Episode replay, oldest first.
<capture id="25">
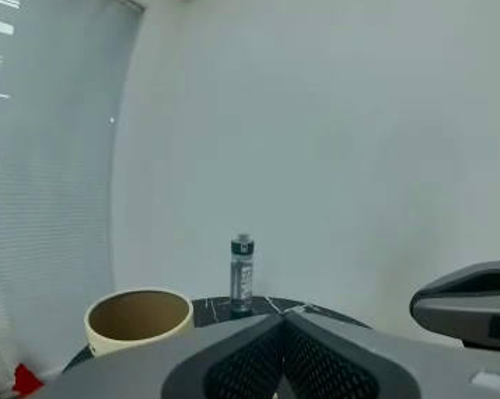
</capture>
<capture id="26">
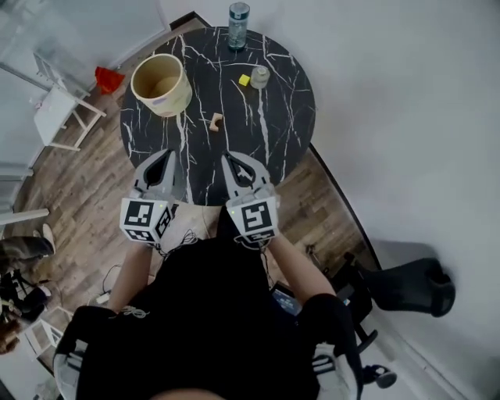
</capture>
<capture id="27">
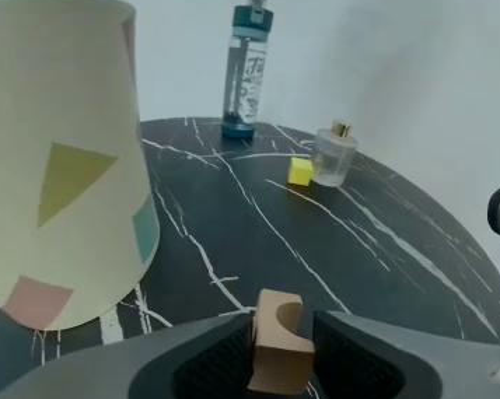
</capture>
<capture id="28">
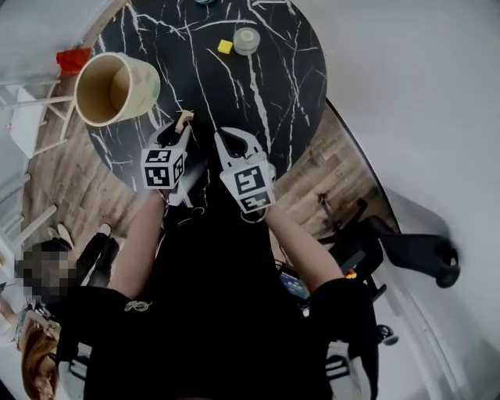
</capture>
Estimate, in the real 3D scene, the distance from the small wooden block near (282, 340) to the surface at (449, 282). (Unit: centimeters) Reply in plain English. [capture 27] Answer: Around 23.9 cm.
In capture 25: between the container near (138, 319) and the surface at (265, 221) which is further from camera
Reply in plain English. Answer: I'd go with the surface at (265, 221).
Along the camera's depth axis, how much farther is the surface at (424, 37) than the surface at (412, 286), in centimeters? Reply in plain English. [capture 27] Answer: Just about 16.5 cm.
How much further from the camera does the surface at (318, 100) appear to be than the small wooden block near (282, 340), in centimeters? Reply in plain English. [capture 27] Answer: 47.3 cm more distance.
